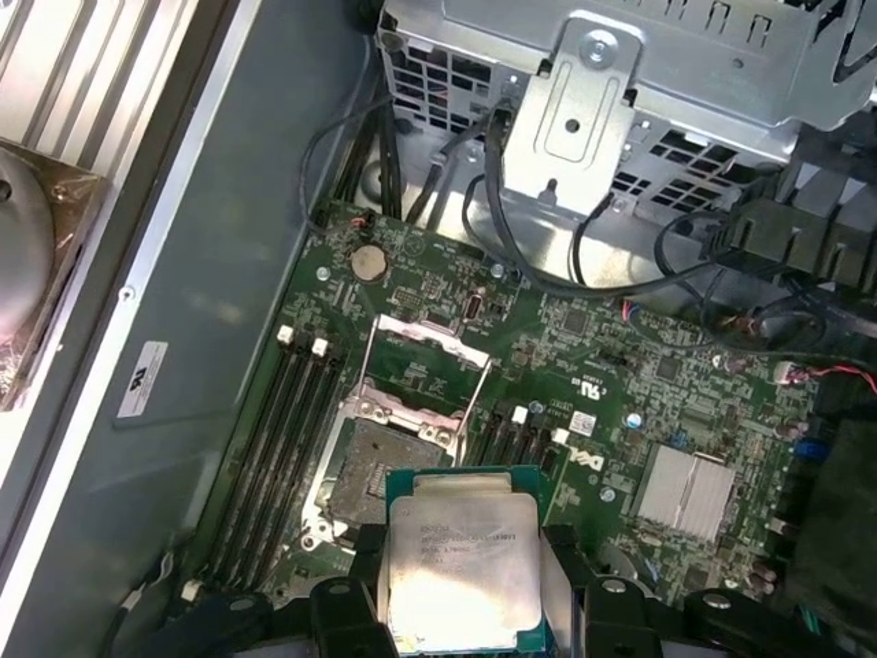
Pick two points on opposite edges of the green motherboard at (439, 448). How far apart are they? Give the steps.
Real size: about 30.0 cm
Opposite edges: (251, 384), (756, 557)
Apparent size = sqrt((756 - 251)^2 + (557 - 384)^2) = 534 px
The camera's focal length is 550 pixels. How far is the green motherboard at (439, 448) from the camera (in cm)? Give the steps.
Distance from the camera = focal length * real size / apparent size = 550 * 30.0 / 534 = 30.9 cm
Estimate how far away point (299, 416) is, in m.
0.306
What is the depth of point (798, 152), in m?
0.233
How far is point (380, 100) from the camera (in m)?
0.307
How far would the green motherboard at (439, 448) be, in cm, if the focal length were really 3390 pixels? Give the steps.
Distance from the camera = focal length * real size / apparent size = 3390 * 30.0 / 534 = 190.4 cm
